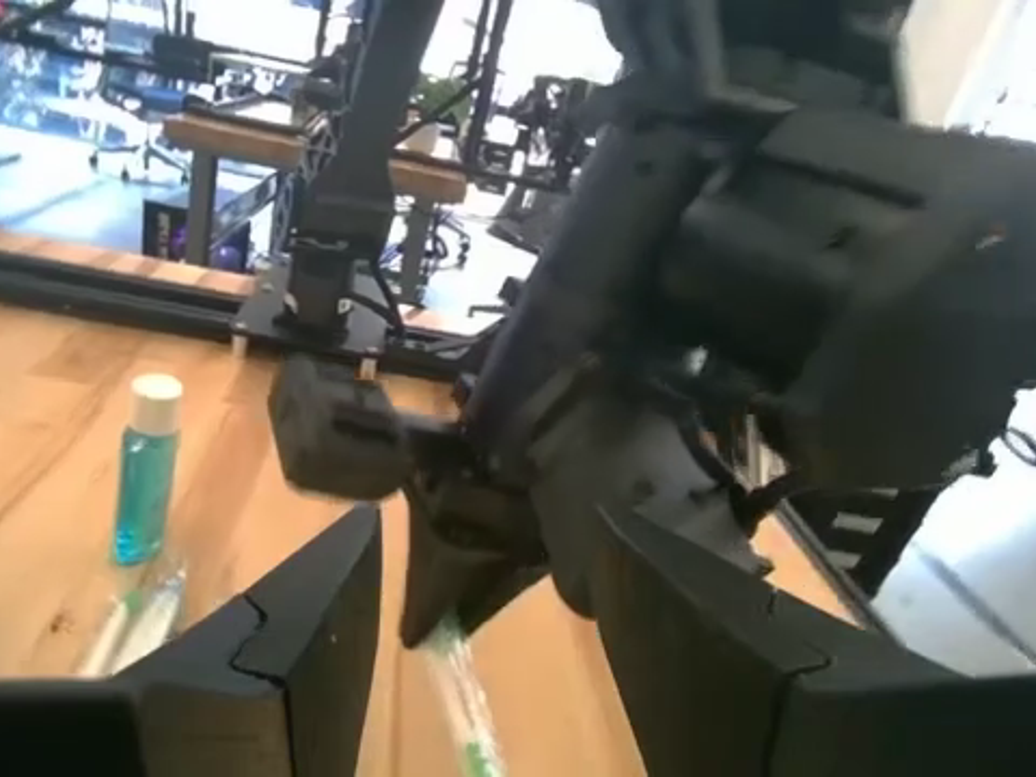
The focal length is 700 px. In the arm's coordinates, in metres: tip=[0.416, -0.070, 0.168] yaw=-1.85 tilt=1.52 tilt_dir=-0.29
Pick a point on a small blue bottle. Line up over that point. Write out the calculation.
Small blue bottle: at (152, 432)
Spot straight below the gripper: below the image
Gap right in the image ≈ -0.115 m
Gap up in the image ≈ 0.184 m
Image right, in the arm's axes = (cos(yaw), sin(yaw)) = (cos(-1.85), sin(-1.85)) = (-0.276, -0.961)
Image up, in the arm's axes = (-sin(yaw), cos(yaw)) = (0.961, -0.276)
Move = gap right × image right + gap up × image up = -0.115 × (-0.276, -0.961) + 0.184 × (0.961, -0.276) = (0.209, 0.060) m
Goal = tip + move = (0.416, -0.070) + (0.209, 0.060) = (0.625, -0.010) m
Distance to move = √(0.209² + 0.060²) = 0.217 m
Lined up to begin with (within 0.02 m)? 0.217 ≥ 0.02, so no
